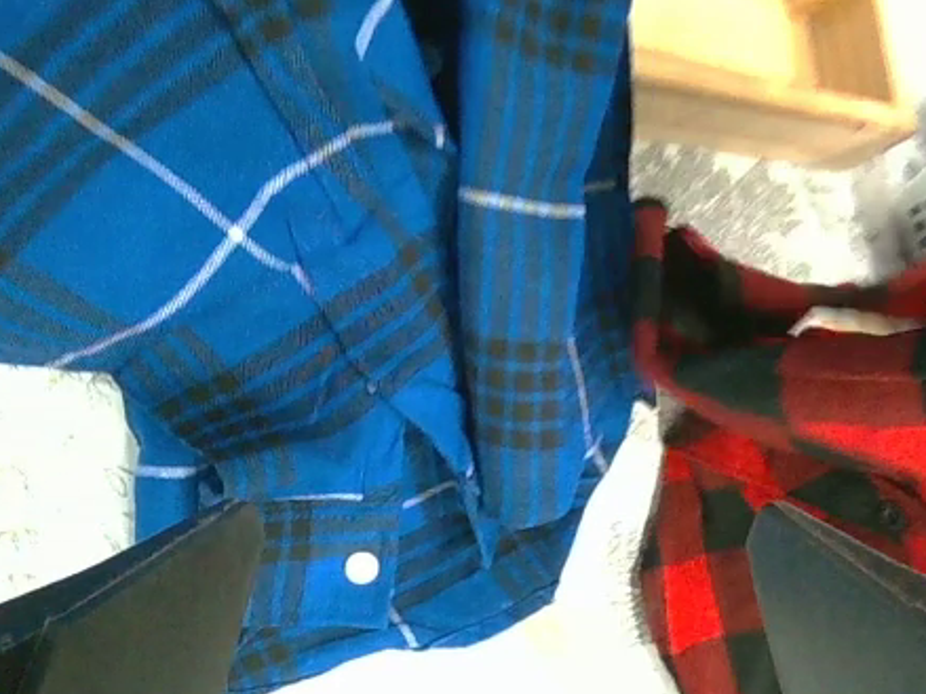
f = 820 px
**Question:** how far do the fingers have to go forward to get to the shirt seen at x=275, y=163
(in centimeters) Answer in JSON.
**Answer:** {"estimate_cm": 11.3}

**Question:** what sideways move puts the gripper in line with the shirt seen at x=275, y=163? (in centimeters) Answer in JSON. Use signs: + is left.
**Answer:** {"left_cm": 6.2}

